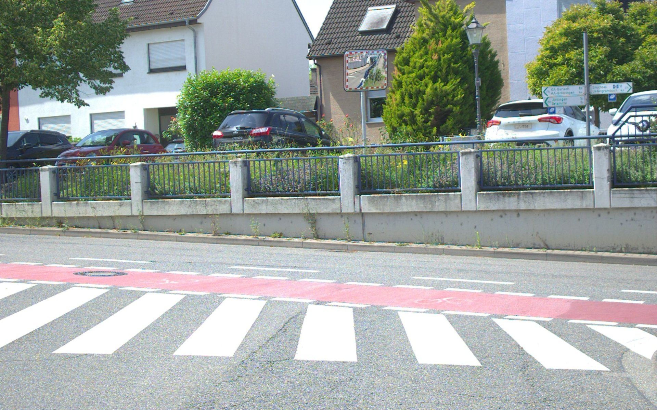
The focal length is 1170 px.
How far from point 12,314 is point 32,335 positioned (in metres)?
1.47

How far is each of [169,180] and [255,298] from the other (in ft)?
41.9

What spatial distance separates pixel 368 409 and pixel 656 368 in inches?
124

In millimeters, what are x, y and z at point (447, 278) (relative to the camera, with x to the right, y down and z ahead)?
(1776, 1145, 17243)

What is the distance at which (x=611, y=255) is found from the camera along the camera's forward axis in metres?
21.5

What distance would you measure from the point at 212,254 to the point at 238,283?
5369mm

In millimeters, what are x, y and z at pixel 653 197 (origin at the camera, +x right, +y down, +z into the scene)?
(5979, -67, 21457)

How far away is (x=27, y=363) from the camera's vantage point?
9193mm

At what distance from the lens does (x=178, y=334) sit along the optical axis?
10967 millimetres

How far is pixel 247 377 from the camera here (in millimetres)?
8617

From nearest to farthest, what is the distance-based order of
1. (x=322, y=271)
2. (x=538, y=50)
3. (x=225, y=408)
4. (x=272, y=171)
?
(x=225, y=408), (x=322, y=271), (x=272, y=171), (x=538, y=50)

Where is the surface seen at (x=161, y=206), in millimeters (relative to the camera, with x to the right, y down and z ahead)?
(-3643, 128, 25868)

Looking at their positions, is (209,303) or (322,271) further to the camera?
(322,271)

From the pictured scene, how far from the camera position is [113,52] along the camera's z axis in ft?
103

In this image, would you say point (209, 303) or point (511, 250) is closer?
point (209, 303)

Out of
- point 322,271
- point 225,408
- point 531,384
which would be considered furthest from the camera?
point 322,271

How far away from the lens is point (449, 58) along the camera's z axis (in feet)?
128

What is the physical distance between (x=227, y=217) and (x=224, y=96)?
1532 centimetres

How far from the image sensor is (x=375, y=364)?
9.30 meters

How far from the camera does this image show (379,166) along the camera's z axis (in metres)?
24.1

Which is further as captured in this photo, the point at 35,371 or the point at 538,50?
the point at 538,50

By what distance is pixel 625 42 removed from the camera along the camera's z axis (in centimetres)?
3602

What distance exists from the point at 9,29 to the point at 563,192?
49.2ft
